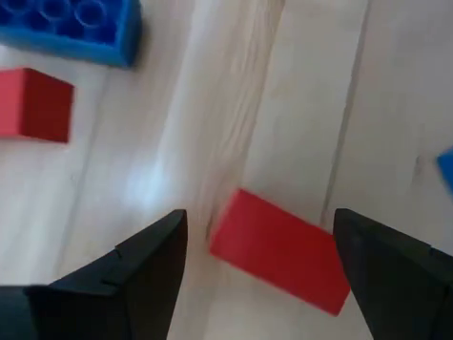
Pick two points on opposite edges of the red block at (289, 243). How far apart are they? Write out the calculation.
Actual span ≈ 2.9 cm
Endpoints: (269, 284), (301, 220)
Span in the image = √((301 - 269)² + (284 - 220)²) = 72 px
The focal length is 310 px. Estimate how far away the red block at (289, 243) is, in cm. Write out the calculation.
Depth = focal length × actual span / span in the image = 310 × 2.9 / 72 = 12.5 cm
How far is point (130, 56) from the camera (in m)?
0.15
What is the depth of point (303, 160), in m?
0.16
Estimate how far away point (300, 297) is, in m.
0.12
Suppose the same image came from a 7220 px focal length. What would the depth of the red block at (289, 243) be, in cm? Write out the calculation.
Depth = focal length × actual span / span in the image = 7220 × 2.9 / 72 = 290.8 cm
